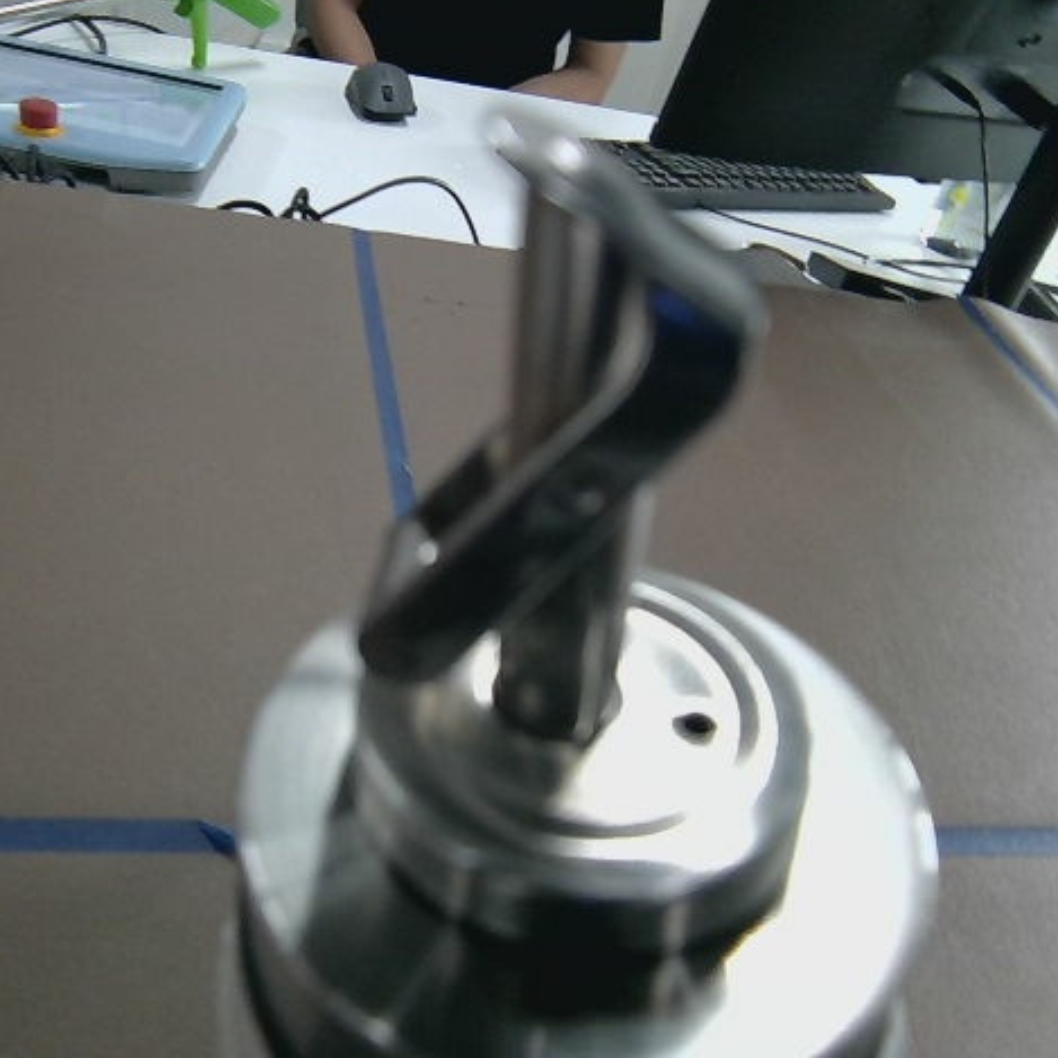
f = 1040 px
the mouse near (377, 89) breadth (cm) = 7
the keyboard near (682, 179) distance from viewpoint (cm) = 105
the mouse near (377, 89) distance from lens (cm) = 107
